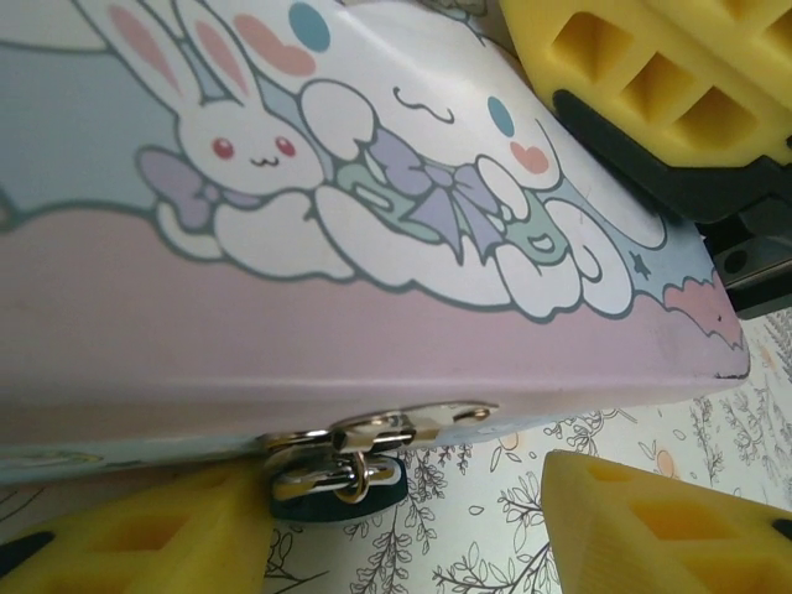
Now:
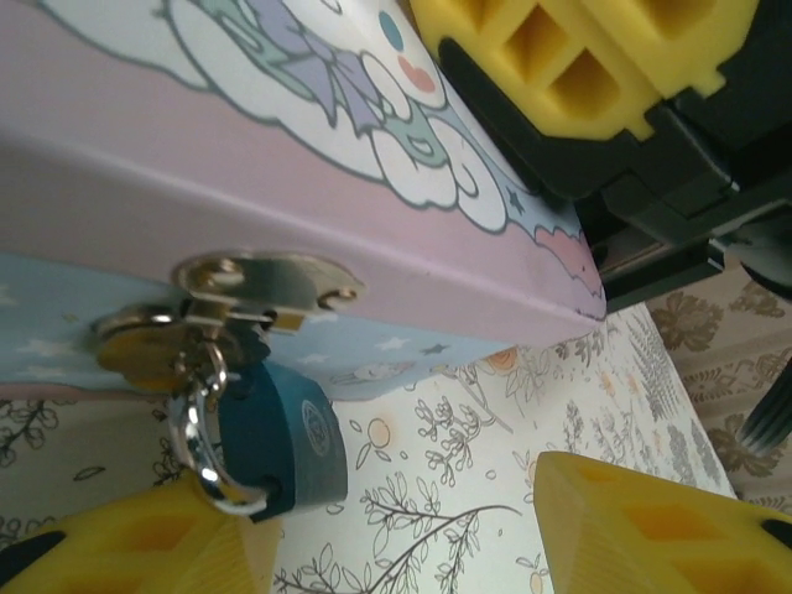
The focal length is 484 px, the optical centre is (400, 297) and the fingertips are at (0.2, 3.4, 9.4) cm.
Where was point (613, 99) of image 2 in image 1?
[748, 128]
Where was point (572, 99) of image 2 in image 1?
[700, 130]
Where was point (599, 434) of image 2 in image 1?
[731, 416]
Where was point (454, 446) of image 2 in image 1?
[579, 441]
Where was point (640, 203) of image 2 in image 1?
[785, 223]
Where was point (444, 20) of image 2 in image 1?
[557, 74]
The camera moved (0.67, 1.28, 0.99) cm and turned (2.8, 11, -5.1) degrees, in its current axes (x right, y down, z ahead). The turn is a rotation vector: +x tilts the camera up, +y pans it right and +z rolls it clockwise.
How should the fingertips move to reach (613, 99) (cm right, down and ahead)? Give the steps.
In image 1: (748, 128)
Lens distortion: small
Corrected for the turn = (748, 128) rotated by (-2.8, -11, 5.1) degrees = (630, 194)
Shift in y = 194 - 99 = 95 px
Pixels from centre = 194 - 297 = -103 px
Depth = (focal length * move down - pixels from centre * move ahead) / shift = (484 * 1.28 - (-103) * 0.99) / 95 = (619.52 - (-101.97)) / 95 = 721.49 / 95 = 7.6 cm
Right of the camera = (x - centre x) * depth / focal length = (613 - 400) * 7.6 / 484 = 3.3 cm
Down from the camera = (y - centre y) * depth / focal length = (99 - 297) * 7.6 / 484 = -3.1 cm
Offset = (right, down, depth) - fingertips = (3.3, -3.1, 7.6) - (0.2, 3.4, 9.4) = (3.1, -6.5, -1.8) cm
Would the fingertips close on that exact spot? no
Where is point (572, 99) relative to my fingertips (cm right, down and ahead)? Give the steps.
In image 1: (700, 130)
Lens distortion: small
Corrected for the turn = (700, 130) rotated by (-2.8, -11, 5.1) degrees = (592, 191)
Shift in y = 191 - 99 = 92 px
Pixels from centre = 191 - 297 = -106 px
Depth = (focal length * move down - pixels from centre * move ahead) / shift = (484 * 1.28 - (-106) * 0.99) / 92 = (619.52 - (-104.94)) / 92 = 724.46 / 92 = 7.9 cm
Right of the camera = (x - centre x) * depth / focal length = (572 - 400) * 7.9 / 484 = 2.8 cm
Down from the camera = (y - centre y) * depth / focal length = (99 - 297) * 7.9 / 484 = -3.2 cm
Offset = (right, down, depth) - fingertips = (2.8, -3.2, 7.9) - (0.2, 3.4, 9.4) = (2.6, -6.6, -1.5) cm
Would the fingertips close on that exact spot? no
